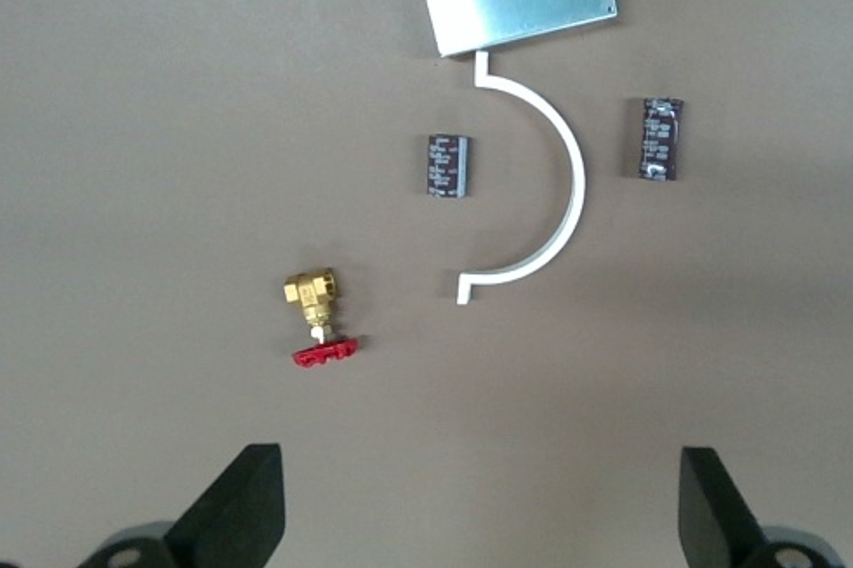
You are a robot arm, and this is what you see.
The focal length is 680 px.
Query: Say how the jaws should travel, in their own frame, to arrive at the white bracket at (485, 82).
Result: left: 18 mm, up: 141 mm, forward: 348 mm
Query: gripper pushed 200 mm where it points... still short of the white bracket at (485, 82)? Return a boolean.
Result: true
